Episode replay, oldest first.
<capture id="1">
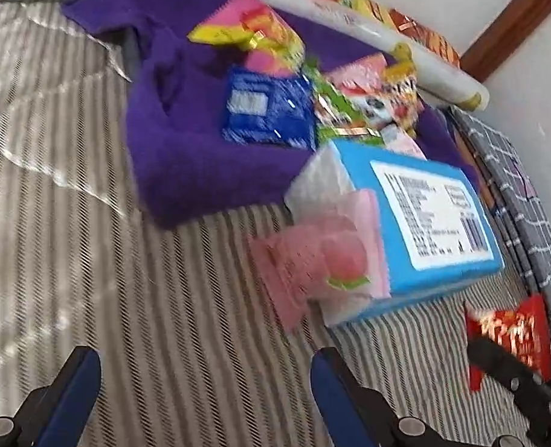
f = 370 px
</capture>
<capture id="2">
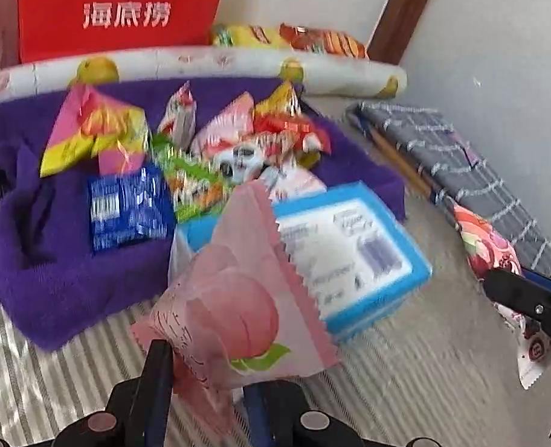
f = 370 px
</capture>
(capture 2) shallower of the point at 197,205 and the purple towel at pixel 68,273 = the purple towel at pixel 68,273
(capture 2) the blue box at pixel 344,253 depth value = 0.218 m
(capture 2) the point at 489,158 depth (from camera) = 0.647 m
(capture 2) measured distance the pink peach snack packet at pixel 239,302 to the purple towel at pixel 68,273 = 0.127 m
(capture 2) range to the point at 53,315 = 0.166 m
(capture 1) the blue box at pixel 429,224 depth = 0.203 m
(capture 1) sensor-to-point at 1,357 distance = 0.112 m
